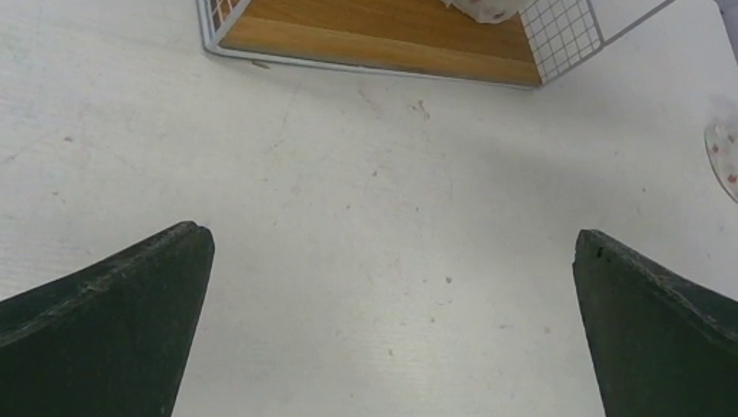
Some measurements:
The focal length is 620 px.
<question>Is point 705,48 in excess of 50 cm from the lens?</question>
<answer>yes</answer>
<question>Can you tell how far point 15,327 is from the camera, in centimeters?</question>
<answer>8.8 cm</answer>
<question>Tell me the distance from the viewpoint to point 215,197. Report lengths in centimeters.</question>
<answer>34.8 cm</answer>
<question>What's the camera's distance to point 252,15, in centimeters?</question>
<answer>38.3 cm</answer>
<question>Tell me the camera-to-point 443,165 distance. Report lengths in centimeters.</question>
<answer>45.0 cm</answer>
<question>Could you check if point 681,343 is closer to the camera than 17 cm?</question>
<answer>yes</answer>
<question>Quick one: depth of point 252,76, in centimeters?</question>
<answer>38.6 cm</answer>
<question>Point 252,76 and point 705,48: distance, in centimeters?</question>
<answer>67.6 cm</answer>
